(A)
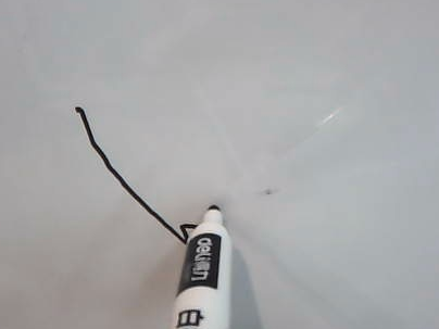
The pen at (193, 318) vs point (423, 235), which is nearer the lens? That would be the pen at (193, 318).
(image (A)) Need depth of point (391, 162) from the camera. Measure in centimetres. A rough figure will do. Roughly 15 cm from the viewpoint.
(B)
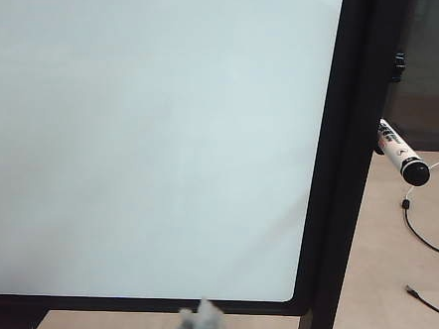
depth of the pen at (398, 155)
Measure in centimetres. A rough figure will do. Around 27 cm.
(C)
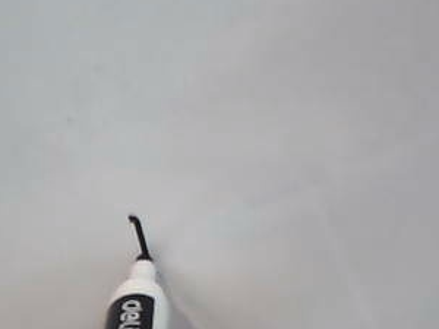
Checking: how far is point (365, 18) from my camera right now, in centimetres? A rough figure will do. Its depth is about 13 cm.
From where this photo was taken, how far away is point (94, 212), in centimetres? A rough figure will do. Close to 19 cm.
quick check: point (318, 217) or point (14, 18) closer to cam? The nearer one is point (318, 217).
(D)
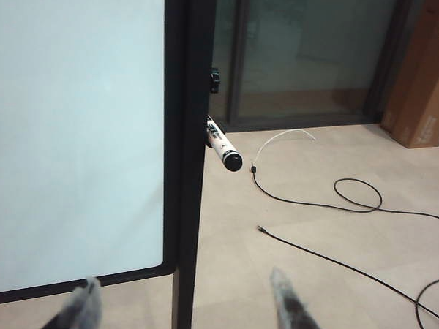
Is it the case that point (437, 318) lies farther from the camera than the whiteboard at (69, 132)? yes
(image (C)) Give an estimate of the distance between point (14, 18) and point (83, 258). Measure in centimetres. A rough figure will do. 7 cm
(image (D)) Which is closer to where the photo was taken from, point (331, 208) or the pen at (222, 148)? It looks like the pen at (222, 148) is nearer.
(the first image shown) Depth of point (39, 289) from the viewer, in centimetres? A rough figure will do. That's 27 cm.
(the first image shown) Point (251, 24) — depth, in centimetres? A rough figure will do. It's about 15 cm away.
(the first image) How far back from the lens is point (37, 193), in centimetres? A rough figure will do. That's 23 cm.
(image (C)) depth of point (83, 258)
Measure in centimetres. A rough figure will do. 20 cm, roughly.
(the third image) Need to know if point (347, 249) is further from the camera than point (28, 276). no
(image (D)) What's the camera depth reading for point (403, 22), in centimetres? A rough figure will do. Approximately 207 cm.
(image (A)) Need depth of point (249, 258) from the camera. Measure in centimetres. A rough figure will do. Roughly 19 cm.
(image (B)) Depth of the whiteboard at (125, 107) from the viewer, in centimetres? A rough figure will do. I'd say 31 cm.
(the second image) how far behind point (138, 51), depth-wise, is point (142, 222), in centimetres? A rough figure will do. 6 cm farther.
